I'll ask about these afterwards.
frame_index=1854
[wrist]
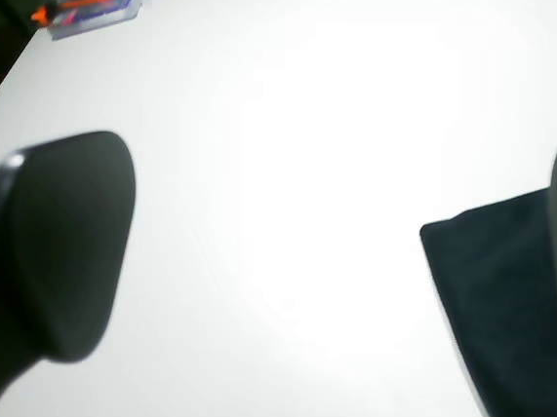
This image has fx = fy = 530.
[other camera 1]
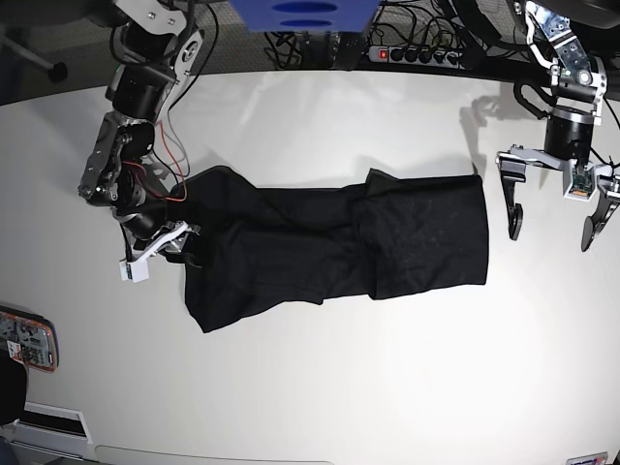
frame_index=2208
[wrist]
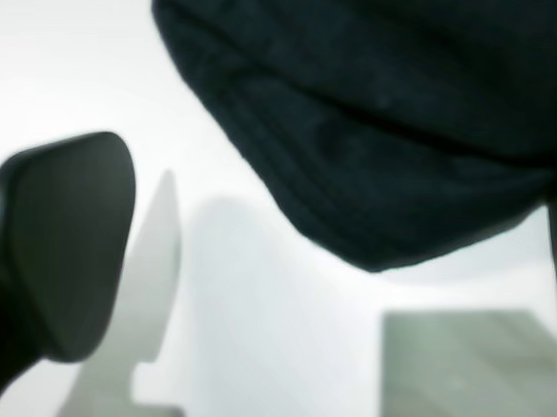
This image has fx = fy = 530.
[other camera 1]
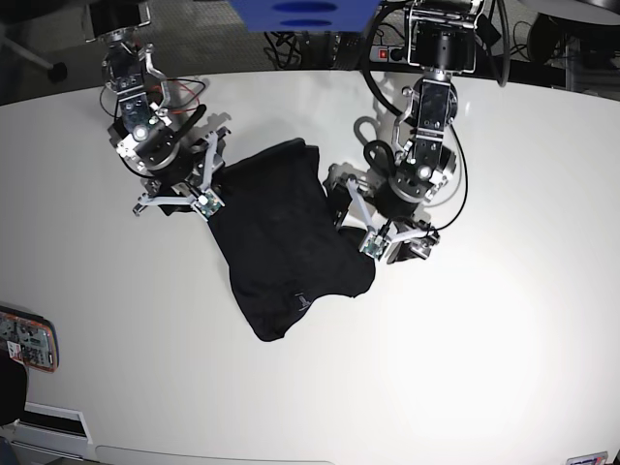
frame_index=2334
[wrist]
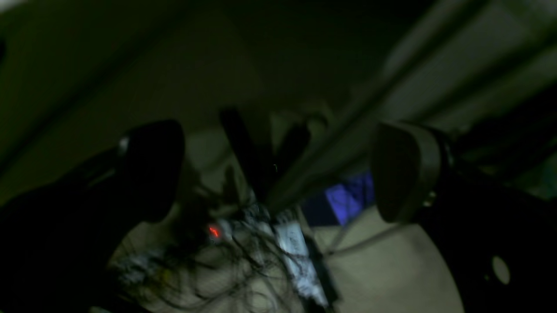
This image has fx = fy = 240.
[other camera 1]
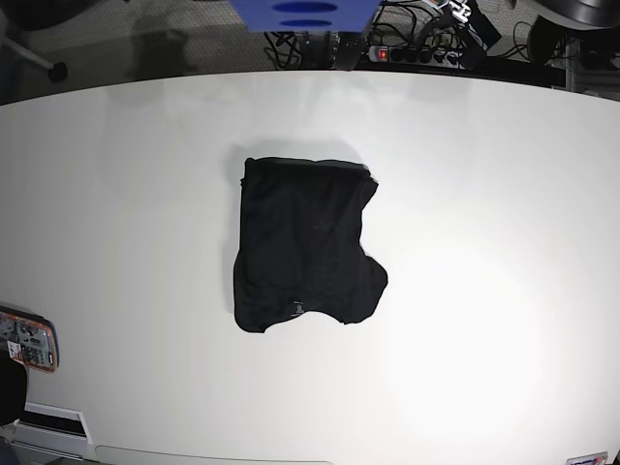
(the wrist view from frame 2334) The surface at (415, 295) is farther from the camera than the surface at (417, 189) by 30.7 centimetres.
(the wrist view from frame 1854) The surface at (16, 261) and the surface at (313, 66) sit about 48.1 centimetres from each other.
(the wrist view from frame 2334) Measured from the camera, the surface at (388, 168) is 7.9 centimetres away.
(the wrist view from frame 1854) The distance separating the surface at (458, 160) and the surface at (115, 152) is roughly 31.0 centimetres.
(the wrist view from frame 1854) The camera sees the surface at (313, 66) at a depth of 52.1 centimetres.
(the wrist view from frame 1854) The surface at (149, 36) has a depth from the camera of 71.5 centimetres.
